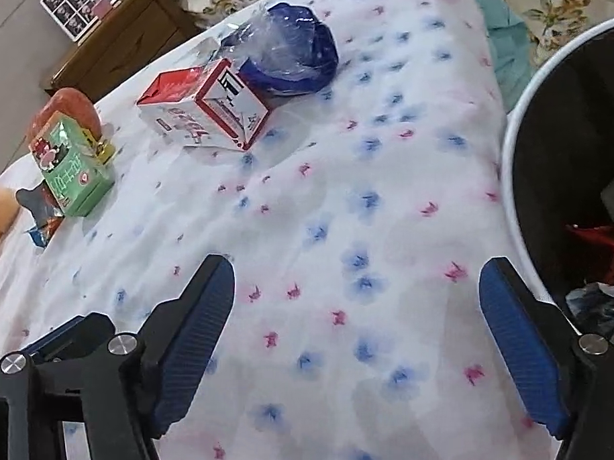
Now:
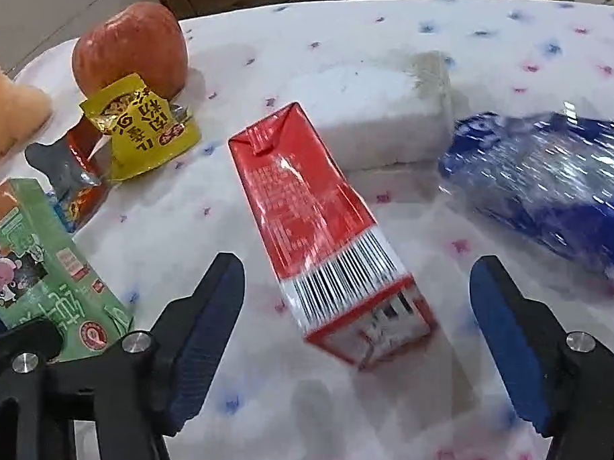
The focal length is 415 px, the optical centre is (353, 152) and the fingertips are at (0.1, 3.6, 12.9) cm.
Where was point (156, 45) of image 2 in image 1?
[77, 111]
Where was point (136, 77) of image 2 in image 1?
[65, 116]
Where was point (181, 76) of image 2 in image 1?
[98, 128]
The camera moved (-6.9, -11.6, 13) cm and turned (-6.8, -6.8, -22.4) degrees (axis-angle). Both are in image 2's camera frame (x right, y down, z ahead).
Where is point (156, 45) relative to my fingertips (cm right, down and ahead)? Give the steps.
Match in image 1: (77, 111)
Lens distortion: too large to triangulate
Depth: about 25.4 cm
Right of the camera: about -13.5 cm
Down from the camera: about -7.4 cm
From the fingertips = (right, down, depth) - fingertips = (-13.5, -7.4, 25.4) - (0.1, 3.6, 12.9) = (-13.6, -11.0, 12.5) cm
If I closed now, would that point be between the fingertips? no
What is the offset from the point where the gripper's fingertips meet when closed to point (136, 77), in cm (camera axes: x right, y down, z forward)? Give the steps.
Match in image 1: (65, 116)
Lens distortion: too large to triangulate
Depth: about 24.1 cm
Right of the camera: about -14.2 cm
Down from the camera: about -4.9 cm
From the fingertips = (right, down, depth) - fingertips = (-14.2, -4.9, 24.1) - (0.1, 3.6, 12.9) = (-14.3, -8.5, 11.2) cm
If I closed now, would that point be between the fingertips? no
